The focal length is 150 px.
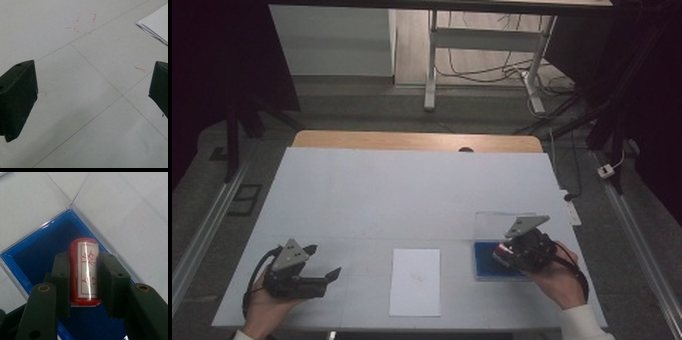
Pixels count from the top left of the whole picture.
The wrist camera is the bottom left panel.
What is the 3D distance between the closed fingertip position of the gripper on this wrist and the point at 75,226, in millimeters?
55

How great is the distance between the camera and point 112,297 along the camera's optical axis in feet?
0.254

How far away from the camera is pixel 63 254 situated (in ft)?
0.358

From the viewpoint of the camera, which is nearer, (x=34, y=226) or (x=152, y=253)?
(x=34, y=226)

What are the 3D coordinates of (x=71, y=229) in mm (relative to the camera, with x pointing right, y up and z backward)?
(-12, 27, -151)

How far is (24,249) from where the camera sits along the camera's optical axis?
0.135m

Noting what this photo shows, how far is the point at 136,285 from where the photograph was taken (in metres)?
0.076

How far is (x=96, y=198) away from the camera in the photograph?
0.601ft

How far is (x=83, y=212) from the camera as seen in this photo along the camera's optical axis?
0.176 metres

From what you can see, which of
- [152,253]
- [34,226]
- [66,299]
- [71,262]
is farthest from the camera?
[152,253]

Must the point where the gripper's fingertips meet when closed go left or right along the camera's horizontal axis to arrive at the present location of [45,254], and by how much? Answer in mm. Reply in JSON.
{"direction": "left", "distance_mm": 34}

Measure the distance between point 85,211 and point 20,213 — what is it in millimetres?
73

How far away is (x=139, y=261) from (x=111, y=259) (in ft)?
0.299

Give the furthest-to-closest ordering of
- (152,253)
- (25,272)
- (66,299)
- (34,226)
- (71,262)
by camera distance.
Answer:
(152,253) → (34,226) → (25,272) → (71,262) → (66,299)

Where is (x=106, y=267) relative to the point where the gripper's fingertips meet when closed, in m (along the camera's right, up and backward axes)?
(0.014, 0.000, 0.027)

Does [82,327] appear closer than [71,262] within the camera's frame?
No

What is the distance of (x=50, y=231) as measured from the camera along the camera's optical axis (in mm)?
145

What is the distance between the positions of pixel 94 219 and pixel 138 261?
2.65 inches

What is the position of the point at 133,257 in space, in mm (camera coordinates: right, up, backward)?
(54, -2, -173)

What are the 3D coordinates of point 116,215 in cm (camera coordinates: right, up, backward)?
(3.8, 4.7, -18.3)

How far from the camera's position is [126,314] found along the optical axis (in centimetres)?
7.7

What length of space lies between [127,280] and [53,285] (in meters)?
0.037

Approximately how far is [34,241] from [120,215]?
0.348ft

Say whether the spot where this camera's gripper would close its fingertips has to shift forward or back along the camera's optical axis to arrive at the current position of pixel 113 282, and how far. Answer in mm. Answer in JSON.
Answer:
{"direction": "back", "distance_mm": 36}

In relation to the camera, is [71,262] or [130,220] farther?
[130,220]

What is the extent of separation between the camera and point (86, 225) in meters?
0.154

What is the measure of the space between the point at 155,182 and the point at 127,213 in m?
0.064
